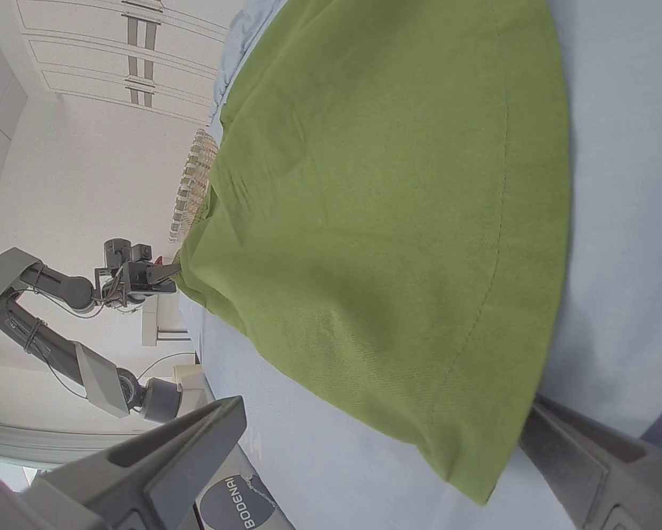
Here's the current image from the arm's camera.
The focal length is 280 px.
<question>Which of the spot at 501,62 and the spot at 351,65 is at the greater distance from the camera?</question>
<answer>The spot at 351,65, it's more distant.</answer>
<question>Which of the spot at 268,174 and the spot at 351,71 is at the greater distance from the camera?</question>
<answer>The spot at 268,174, it's more distant.</answer>
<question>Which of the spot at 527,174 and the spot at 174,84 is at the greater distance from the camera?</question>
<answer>The spot at 174,84, it's more distant.</answer>
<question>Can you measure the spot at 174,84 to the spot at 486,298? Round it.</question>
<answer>About 243 cm.</answer>
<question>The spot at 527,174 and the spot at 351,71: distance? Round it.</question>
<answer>approx 12 cm</answer>
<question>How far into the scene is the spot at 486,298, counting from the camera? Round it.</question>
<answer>8 cm from the camera.</answer>
